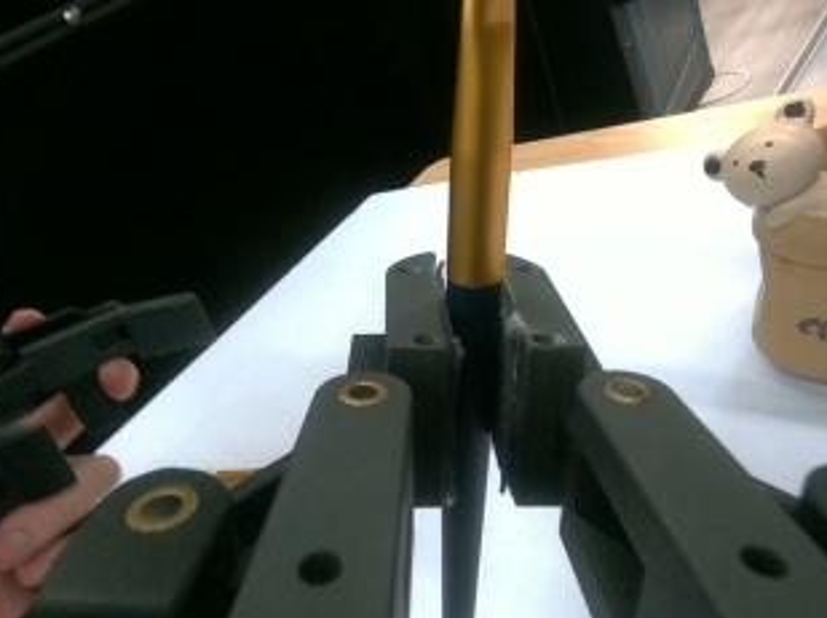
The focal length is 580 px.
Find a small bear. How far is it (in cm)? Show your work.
Pixel: (772, 175)
Edges: (755, 128), (793, 217)
Apparent span = √((793 - 755)² + (217 - 128)²) = 97 px
True span ≈ 3.0 cm
Distance = focal length · true span / apparent span = 580 · 3.0 / 97 = 17.9 cm
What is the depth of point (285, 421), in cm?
37.6
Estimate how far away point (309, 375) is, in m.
0.405
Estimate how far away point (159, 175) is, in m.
1.105
